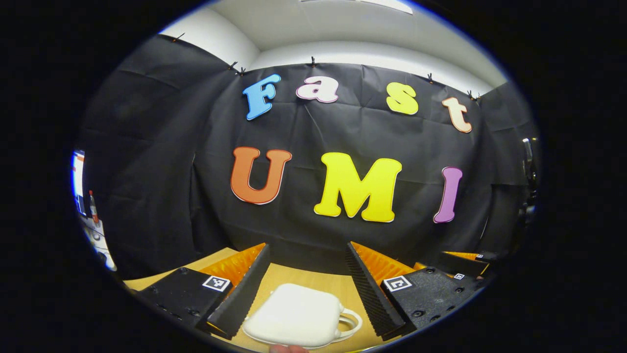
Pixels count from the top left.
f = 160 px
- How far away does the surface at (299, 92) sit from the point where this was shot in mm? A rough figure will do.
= 681
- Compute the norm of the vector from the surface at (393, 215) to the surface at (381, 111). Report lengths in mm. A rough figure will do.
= 518
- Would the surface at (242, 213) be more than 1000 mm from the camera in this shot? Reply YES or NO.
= NO.
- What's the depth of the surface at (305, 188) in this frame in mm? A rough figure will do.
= 624
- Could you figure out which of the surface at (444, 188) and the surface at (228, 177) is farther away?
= surface at (228, 177)
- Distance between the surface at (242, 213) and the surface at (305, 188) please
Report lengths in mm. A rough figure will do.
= 327
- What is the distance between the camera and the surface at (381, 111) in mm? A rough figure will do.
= 598
